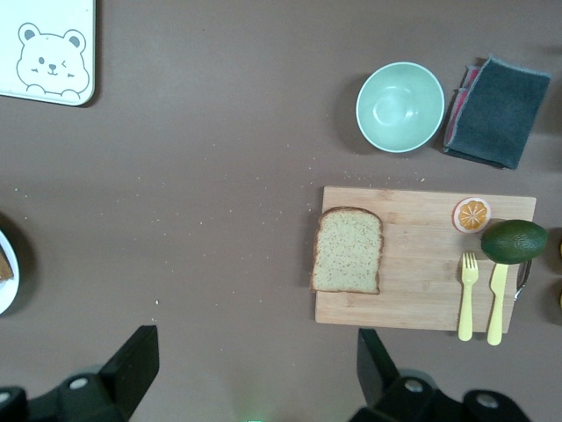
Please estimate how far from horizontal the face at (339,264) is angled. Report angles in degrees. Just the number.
2
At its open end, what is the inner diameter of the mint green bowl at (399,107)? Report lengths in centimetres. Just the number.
10.9
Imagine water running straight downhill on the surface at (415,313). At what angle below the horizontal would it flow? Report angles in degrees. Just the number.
0
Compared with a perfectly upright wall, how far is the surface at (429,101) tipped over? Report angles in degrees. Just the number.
35
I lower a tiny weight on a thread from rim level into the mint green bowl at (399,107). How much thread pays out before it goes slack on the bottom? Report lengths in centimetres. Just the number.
4.1
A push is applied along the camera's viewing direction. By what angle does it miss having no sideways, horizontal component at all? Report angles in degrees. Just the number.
13
